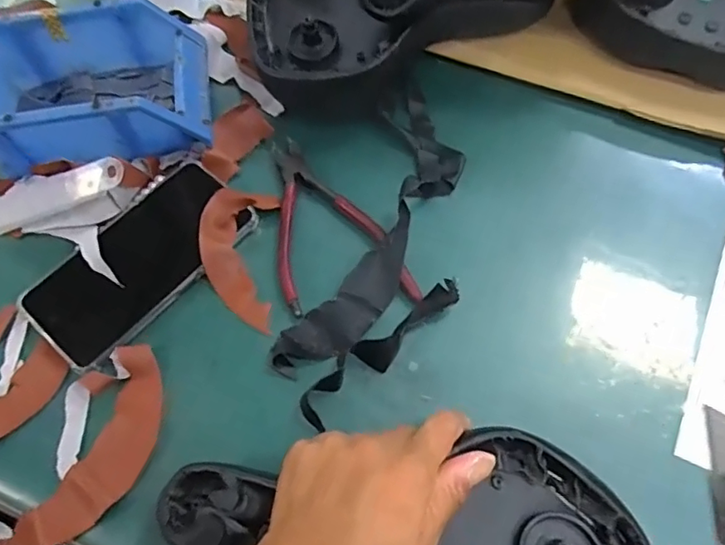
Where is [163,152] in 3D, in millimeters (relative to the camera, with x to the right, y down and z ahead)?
(-160, -96, 436)

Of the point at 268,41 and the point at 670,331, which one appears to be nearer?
the point at 670,331

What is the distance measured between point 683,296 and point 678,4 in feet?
0.783

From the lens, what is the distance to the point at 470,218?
42.2cm

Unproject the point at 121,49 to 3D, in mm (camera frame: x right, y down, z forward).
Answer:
(-207, -191, 464)

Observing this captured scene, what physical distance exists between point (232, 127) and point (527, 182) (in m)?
0.241

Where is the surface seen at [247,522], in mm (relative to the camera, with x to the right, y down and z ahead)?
(-61, 132, 290)

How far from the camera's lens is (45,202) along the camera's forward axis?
417 millimetres

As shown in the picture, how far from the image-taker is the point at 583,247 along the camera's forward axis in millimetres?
415

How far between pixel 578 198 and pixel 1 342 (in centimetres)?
43.9

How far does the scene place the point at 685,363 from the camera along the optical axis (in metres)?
0.367

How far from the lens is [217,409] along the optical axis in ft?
1.172

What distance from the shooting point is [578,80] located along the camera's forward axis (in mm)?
469

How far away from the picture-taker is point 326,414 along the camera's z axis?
342 millimetres

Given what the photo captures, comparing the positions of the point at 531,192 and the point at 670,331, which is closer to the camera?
the point at 670,331

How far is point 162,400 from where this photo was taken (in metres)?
0.360

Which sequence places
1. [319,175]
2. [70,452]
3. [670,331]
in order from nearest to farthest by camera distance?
1. [70,452]
2. [670,331]
3. [319,175]

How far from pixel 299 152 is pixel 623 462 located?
1.041 ft

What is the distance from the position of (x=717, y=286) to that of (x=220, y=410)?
35.0 cm

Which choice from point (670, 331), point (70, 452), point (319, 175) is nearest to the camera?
point (70, 452)

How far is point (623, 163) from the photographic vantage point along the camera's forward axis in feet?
1.462

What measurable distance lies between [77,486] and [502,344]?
0.286m

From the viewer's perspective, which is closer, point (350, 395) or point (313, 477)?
point (313, 477)
